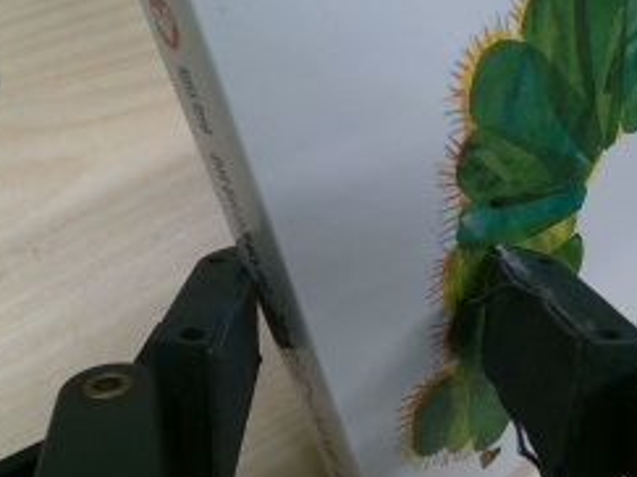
So which is further, the spot at (386,27) or the spot at (407,428)? Answer in a sentence.
=> From the camera's viewpoint, the farther of the spot at (386,27) and the spot at (407,428) is the spot at (407,428).
The spot at (465,475) closer than 6 centimetres to the lens?
=> No
Between the book located at (363,116) and the spot at (391,119), what's the distance? Use centimetres. Answer in a sentence.
=> distance from the book located at (363,116) to the spot at (391,119) is roughly 0.5 centimetres
Find the distance between the spot at (465,475) and the spot at (530,313). Use centimetres. Answer in a sentence.
=> The actual distance between the spot at (465,475) and the spot at (530,313) is close to 5.0 centimetres.
How far back from the lens is the book located at (363,116)? Use centimetres. Answer in a sentence.
=> From the lens, the book located at (363,116) is about 7.2 centimetres away.
Report the depth value at the spot at (394,286). Use centimetres. Use a full sentence.
=> The distance between the camera and the spot at (394,286) comes out to 8.3 centimetres.
What distance is the spot at (391,119) from the camera at? Use centimetres. Answer in a sentence.
=> The camera sees the spot at (391,119) at a depth of 7.5 centimetres.
